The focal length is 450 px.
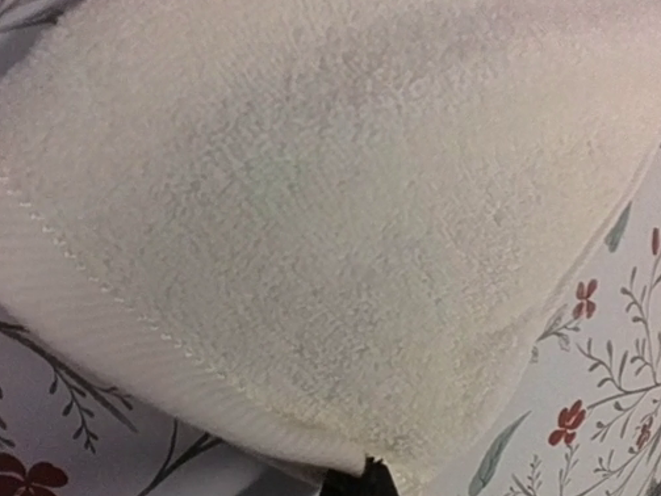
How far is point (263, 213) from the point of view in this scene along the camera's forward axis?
0.283ft

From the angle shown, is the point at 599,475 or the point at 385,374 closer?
the point at 385,374

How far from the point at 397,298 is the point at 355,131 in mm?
38

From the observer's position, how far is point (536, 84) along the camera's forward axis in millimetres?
112

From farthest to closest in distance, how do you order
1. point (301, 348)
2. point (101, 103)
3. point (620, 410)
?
1. point (620, 410)
2. point (301, 348)
3. point (101, 103)

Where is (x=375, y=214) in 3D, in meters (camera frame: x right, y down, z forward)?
(0.010, -0.007, 0.096)

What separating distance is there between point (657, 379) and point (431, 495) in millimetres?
134

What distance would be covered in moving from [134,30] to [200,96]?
0.019 metres

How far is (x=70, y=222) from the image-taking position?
7.2 centimetres

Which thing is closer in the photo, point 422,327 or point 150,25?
point 150,25

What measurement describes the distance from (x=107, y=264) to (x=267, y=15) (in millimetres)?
57

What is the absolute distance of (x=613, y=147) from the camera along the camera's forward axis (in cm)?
12.9

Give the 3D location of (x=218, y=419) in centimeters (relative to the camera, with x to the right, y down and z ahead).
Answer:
(-2.3, 3.5, 8.6)

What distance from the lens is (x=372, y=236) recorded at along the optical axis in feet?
0.316

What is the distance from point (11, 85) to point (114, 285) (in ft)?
0.141

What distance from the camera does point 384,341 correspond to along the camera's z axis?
0.330 feet

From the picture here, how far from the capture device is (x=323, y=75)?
0.288ft

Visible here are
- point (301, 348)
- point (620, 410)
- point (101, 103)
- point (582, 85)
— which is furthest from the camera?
point (620, 410)

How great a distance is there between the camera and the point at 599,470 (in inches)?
5.97

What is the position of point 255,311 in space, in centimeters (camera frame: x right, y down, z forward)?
(-1.5, 1.3, 8.8)

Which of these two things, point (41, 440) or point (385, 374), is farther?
point (385, 374)

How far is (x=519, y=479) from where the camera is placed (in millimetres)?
129
